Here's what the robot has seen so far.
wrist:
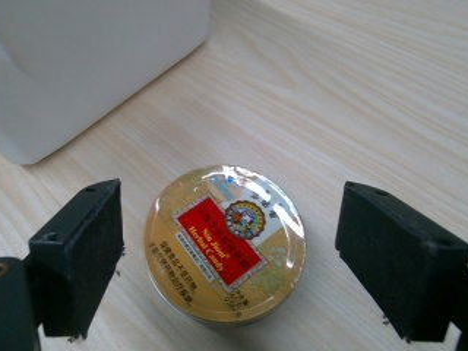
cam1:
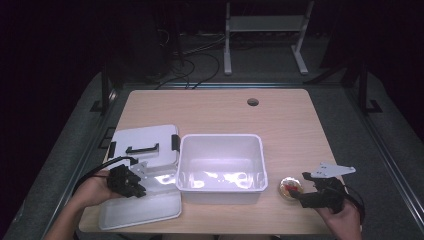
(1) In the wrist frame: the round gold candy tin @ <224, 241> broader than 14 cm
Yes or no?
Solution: no
